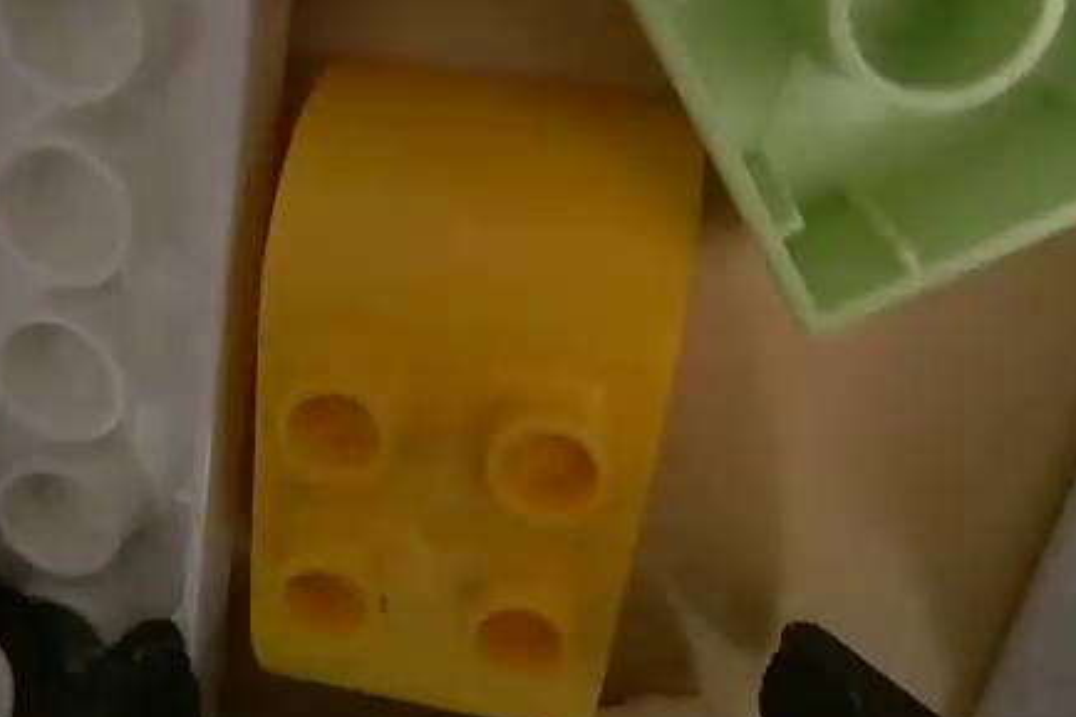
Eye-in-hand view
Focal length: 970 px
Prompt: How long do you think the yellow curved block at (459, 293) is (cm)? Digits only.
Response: 5.4

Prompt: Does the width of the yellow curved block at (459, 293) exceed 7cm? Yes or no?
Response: No.

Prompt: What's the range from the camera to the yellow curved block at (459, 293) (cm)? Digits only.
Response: 7.1

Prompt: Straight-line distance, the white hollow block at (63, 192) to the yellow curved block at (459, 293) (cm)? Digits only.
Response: 3.6

